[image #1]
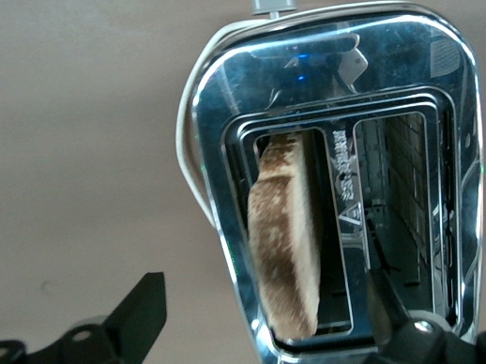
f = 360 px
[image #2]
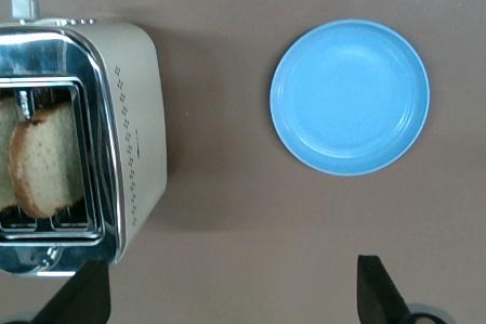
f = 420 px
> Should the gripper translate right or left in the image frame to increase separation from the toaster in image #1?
left
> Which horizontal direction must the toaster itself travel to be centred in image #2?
right
